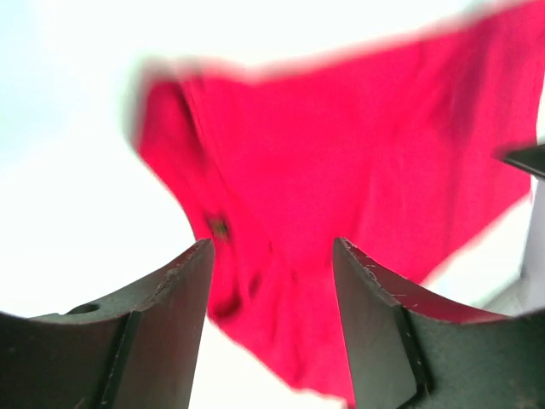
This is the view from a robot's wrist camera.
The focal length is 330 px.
Question: Estimate, in the real 3D scene, the distance from pixel (262, 366) to pixel (107, 74).
Answer: Close to 278 millimeters.

Question: Out of pixel (182, 115) and pixel (321, 222), which is closer in?
Answer: Pixel (182, 115) is closest.

Question: I'd like to know which is nearer the camera: pixel (490, 26) or pixel (262, 366).
Answer: Pixel (262, 366) sits closer.

Question: Tell me how far it is between pixel (182, 115) and pixel (6, 217).
Answer: The distance is about 119 millimeters.

Question: Depth reading at pixel (6, 217)?
Answer: That's 185 millimeters.

Question: how far is pixel (321, 222) from pixel (490, 26) in real life
Answer: It's about 339 millimeters.

